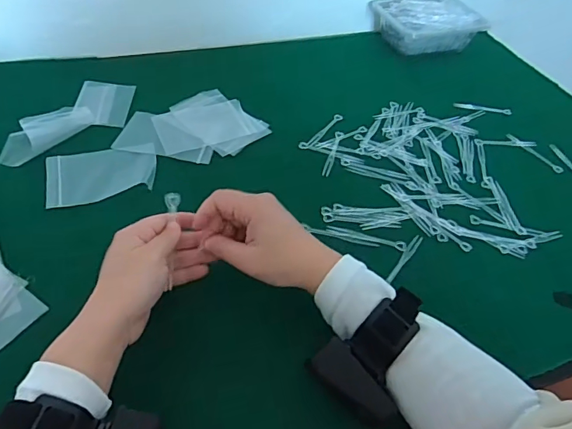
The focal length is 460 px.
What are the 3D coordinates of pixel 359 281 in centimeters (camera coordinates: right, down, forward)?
(6.1, 5.4, 38.0)

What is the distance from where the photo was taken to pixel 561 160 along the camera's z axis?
60.4 cm

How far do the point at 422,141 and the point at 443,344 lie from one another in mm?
325

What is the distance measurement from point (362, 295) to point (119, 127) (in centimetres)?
38.2

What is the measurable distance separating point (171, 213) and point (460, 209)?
326 millimetres

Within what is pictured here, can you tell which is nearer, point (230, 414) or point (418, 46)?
point (230, 414)

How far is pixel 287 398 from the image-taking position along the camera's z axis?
0.499 m

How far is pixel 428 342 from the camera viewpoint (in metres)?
0.356

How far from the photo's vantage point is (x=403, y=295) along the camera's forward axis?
0.385m

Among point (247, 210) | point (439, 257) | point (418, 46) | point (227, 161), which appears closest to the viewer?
point (247, 210)

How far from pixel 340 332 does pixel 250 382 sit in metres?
0.169

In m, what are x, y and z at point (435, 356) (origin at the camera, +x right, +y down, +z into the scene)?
(0.113, 0.105, 0.353)

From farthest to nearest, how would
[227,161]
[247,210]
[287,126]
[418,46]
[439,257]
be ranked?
[418,46]
[287,126]
[227,161]
[439,257]
[247,210]

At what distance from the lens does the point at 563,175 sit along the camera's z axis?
23.47 inches

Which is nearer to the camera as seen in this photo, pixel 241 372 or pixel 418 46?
pixel 241 372

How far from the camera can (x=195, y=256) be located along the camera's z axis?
16.48 inches

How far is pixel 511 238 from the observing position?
50.7 cm

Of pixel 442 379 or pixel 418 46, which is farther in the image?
pixel 418 46

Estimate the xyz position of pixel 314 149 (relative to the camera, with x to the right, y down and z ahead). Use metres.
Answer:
(0.037, -0.084, 0.578)

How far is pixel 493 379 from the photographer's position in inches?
13.74

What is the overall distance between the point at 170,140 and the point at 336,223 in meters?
0.230

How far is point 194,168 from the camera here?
1.765 feet

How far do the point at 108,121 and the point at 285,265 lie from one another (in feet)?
1.098
